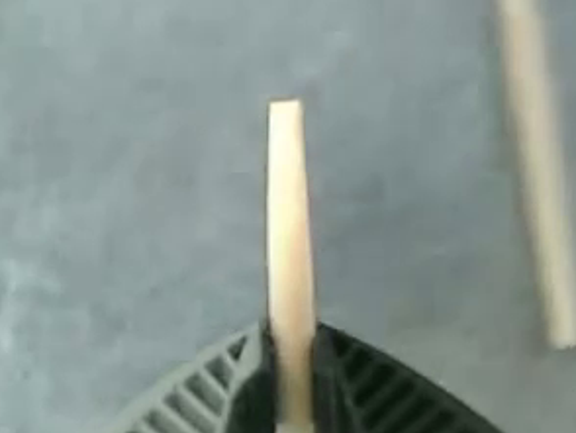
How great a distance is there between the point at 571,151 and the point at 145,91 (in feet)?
0.275

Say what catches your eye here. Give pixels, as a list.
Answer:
- wooden chopstick [290, 224]

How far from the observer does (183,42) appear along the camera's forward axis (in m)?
0.161

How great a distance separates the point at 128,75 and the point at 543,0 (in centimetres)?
7.9

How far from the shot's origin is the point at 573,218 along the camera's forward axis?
0.588 ft

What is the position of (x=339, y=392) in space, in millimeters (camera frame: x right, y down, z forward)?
(7, 22, 112)

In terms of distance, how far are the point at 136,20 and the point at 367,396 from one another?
82 millimetres

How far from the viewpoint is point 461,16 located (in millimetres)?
166

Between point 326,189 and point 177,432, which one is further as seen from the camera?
point 326,189

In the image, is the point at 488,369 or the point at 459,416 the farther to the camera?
the point at 488,369

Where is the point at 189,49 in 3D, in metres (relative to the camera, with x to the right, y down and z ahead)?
(-0.018, -0.030, 0.161)

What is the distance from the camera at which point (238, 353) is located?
0.399 feet

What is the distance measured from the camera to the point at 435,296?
0.592ft

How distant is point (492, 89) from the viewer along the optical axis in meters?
0.170

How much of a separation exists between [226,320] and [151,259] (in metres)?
0.019

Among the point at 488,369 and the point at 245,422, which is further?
the point at 488,369

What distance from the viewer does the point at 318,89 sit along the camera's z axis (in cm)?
16.7

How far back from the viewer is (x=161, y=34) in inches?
6.30
